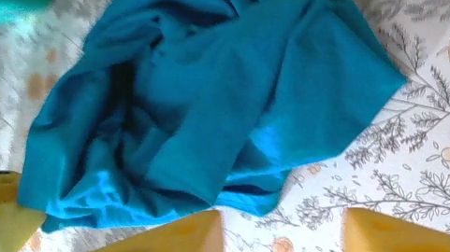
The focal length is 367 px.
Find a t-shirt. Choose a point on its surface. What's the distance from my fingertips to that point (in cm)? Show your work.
Where the fingertips would meet: pixel (284, 226), depth ≈ 9.3 cm
T-shirt: pixel (230, 79), depth ≈ 23.2 cm
Forward = object depth − fingertip depth = 23.2 − 9.3 = 13.9 cm
Right of the fingertips ≈ -3.2 cm
Down from the fingertips ≈ -4.1 cm
Total distance = √(forward² + right² + down²) = √(13.9² + (-3.2)² + (-4.1)²) = 14.8 cm
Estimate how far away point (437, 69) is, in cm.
23.8
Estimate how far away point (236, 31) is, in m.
0.248
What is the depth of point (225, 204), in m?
0.300
